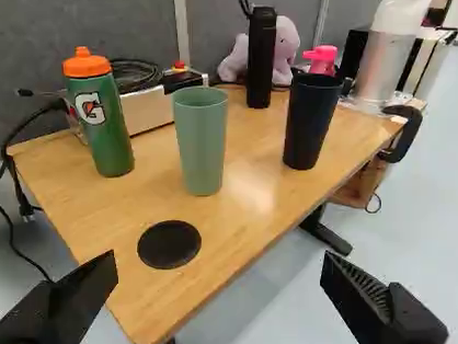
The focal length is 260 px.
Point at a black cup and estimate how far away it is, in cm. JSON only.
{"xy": [309, 121], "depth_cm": 46.5}
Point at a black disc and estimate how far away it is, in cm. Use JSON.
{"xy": [170, 244], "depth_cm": 37.8}
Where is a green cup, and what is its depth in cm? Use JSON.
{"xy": [203, 139], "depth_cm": 39.3}
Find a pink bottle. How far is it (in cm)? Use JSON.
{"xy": [320, 58], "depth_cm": 64.6}
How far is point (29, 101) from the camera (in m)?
0.619
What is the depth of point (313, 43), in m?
1.335
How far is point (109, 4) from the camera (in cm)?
63.6
